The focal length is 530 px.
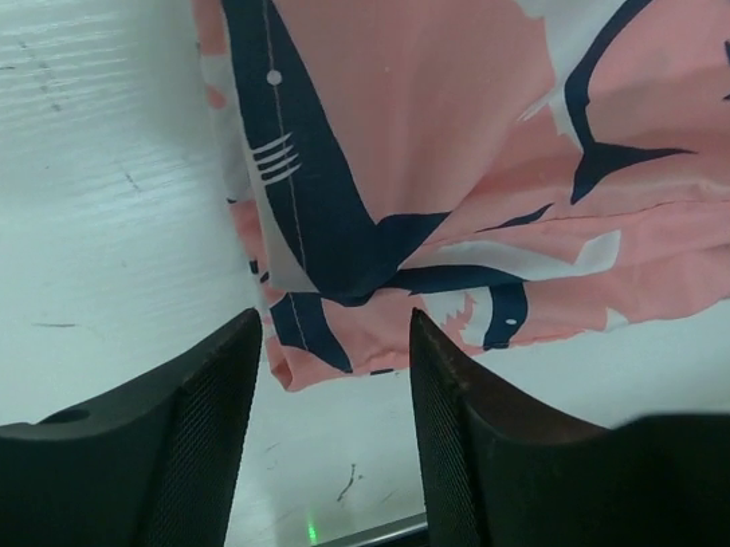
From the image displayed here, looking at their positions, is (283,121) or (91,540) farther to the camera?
(283,121)

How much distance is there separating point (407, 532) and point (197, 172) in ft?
1.034

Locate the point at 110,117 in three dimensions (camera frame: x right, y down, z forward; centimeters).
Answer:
(-7.3, -4.5, 14.6)

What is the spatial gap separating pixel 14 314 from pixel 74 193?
5.6 centimetres

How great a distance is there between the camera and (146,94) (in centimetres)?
14.5

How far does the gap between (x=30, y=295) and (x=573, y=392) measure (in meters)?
0.281

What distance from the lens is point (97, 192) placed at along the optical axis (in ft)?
0.522

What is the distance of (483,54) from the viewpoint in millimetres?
151

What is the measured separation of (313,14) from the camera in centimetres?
13.4

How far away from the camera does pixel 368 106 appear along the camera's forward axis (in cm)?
15.3

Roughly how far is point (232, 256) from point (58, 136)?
0.067 meters

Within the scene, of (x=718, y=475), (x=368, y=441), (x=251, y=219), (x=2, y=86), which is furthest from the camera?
(x=368, y=441)

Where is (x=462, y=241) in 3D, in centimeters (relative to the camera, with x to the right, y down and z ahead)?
(3.5, -1.1, 19.0)

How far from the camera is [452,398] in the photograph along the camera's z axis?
86 mm

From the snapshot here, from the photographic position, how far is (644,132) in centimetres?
18.3

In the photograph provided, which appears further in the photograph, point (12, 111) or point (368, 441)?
point (368, 441)

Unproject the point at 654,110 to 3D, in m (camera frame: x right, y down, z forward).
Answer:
(0.099, -0.056, 0.179)

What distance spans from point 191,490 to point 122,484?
29 millimetres

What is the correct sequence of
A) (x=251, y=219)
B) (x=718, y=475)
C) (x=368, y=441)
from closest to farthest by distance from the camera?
1. (x=718, y=475)
2. (x=251, y=219)
3. (x=368, y=441)

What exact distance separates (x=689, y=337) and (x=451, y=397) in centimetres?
28.1

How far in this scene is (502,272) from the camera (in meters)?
0.199

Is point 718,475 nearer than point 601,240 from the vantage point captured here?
Yes

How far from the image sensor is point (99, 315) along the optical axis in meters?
0.190
